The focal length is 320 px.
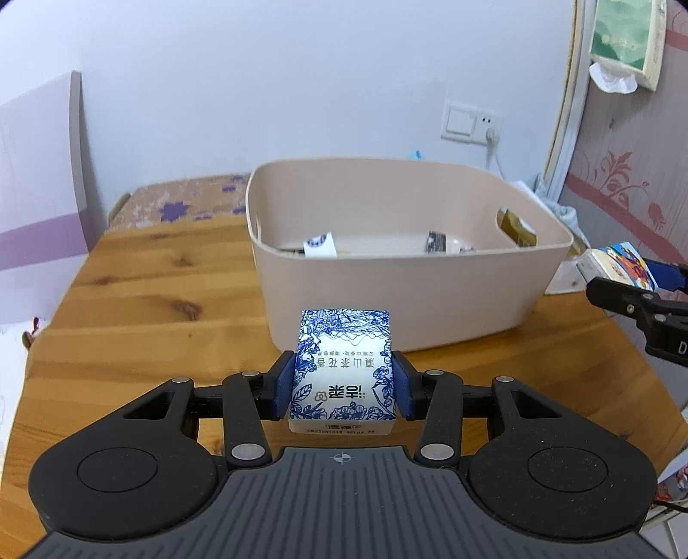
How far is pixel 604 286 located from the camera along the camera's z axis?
0.15 metres

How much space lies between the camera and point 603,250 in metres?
0.16

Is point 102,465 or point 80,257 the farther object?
point 80,257

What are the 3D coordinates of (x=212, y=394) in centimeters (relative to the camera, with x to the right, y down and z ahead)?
(-4.2, 3.6, 9.3)

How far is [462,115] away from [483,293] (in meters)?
0.59

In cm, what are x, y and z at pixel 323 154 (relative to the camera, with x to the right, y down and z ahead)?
(-4.1, -27.3, 64.4)

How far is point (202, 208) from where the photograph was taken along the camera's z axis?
48.9 centimetres

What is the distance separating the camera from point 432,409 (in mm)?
79

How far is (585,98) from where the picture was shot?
583 millimetres

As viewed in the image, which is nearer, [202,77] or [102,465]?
[102,465]

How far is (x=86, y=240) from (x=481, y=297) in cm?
69.4

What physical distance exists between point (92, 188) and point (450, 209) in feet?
2.38

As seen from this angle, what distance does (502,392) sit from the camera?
0.278ft

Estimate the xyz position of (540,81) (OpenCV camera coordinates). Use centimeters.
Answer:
(52.6, -53.6, 60.5)

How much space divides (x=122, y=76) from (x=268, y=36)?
29.9cm

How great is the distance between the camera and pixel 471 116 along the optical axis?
0.65 meters

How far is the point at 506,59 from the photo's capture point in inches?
22.05

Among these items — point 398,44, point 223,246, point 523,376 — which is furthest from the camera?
point 398,44

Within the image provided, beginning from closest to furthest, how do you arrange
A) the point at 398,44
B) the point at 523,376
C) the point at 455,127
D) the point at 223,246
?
the point at 523,376 < the point at 223,246 < the point at 398,44 < the point at 455,127

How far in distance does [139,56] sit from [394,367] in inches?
26.77

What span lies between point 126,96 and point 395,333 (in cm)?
65.3

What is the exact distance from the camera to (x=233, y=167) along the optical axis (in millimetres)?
613

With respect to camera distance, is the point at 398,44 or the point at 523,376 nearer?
the point at 523,376
